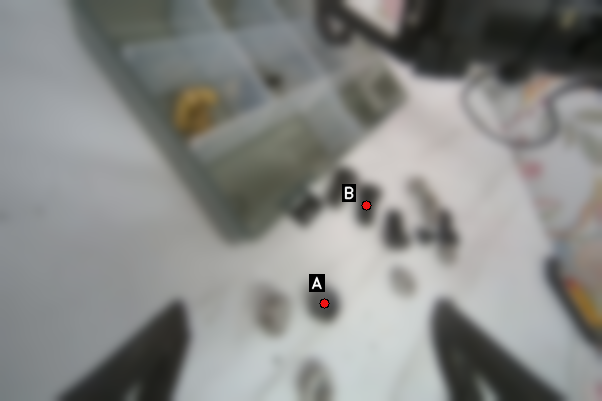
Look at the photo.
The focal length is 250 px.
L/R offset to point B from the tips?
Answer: 64 millimeters to the right.
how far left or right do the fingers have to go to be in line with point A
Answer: 13 millimeters to the right.
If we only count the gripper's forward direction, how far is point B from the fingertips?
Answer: Around 167 millimeters.
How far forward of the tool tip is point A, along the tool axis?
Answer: Around 78 millimeters.
